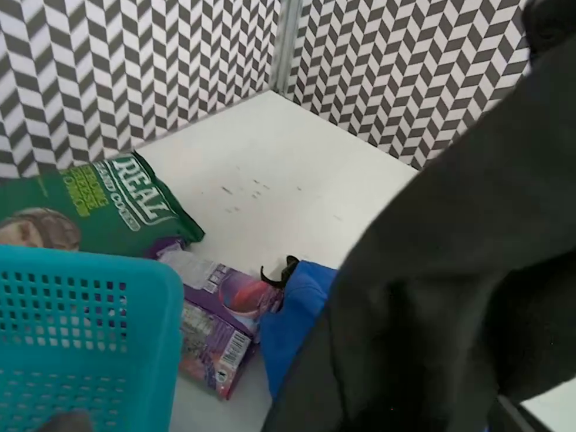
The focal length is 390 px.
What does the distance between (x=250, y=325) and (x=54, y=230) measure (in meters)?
0.25

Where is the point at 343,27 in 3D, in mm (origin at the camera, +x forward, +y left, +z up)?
(752, -105, 340)

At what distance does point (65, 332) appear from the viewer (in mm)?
364

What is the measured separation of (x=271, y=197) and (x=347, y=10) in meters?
0.39

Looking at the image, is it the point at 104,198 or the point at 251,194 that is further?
the point at 251,194

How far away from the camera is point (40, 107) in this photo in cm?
47.5

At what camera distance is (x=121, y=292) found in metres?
0.34

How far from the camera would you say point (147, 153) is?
2.009 ft

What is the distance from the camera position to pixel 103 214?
47.3 centimetres

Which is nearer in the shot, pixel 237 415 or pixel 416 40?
pixel 237 415

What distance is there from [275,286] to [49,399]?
0.24 metres

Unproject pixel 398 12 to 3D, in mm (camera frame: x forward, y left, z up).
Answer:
(690, -189, 334)

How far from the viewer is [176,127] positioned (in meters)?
0.70

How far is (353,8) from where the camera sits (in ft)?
2.38

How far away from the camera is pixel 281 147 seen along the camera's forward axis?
2.338ft

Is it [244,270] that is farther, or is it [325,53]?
[325,53]

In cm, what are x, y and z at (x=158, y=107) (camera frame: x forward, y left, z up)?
(64.0, 21.9, 17.1)

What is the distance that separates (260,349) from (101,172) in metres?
0.31

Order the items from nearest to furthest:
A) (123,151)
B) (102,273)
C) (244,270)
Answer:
1. (102,273)
2. (244,270)
3. (123,151)

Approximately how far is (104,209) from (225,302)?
20.0cm

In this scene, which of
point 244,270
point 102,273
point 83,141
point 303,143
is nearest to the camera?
point 102,273

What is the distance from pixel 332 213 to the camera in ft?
2.00

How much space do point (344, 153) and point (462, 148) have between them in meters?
0.66
